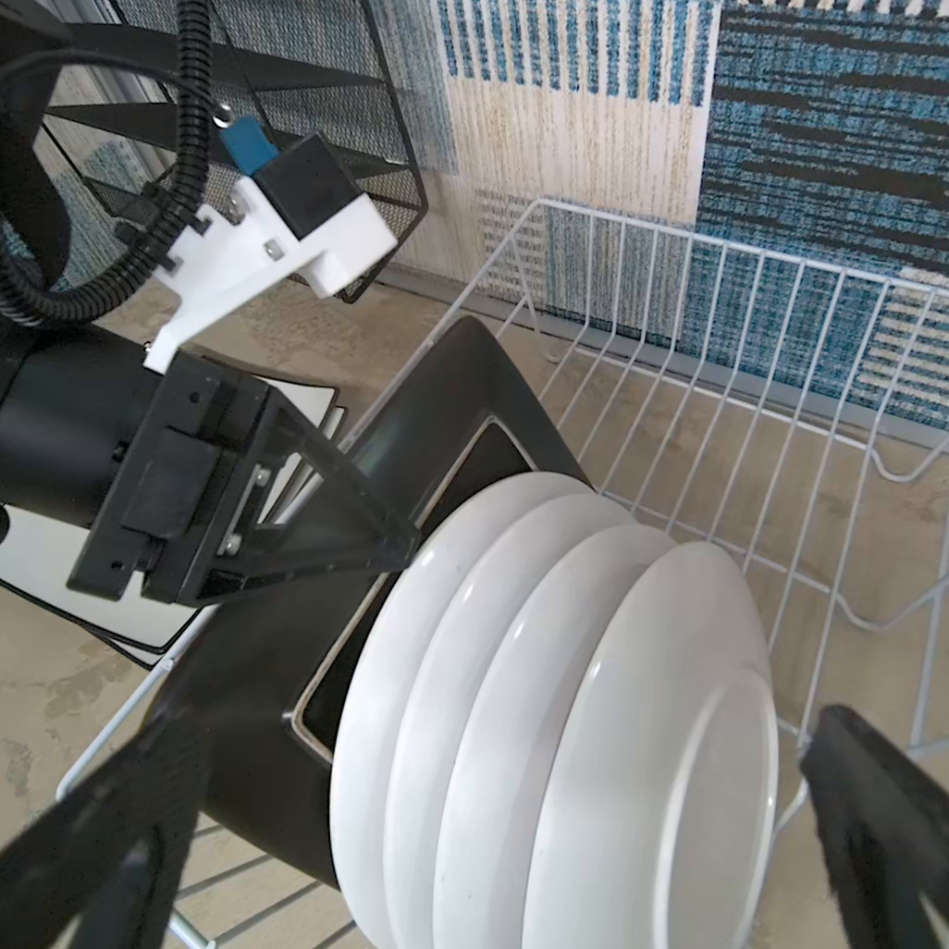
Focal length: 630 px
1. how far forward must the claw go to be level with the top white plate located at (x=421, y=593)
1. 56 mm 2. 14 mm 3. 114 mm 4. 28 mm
3
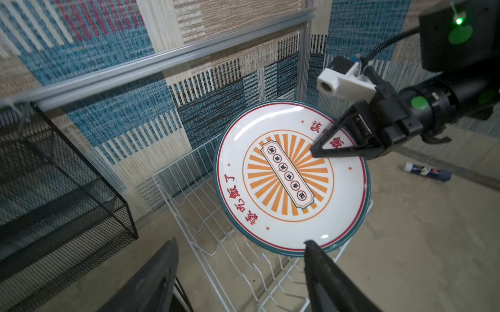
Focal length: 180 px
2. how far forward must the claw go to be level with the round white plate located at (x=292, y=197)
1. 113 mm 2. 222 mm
1
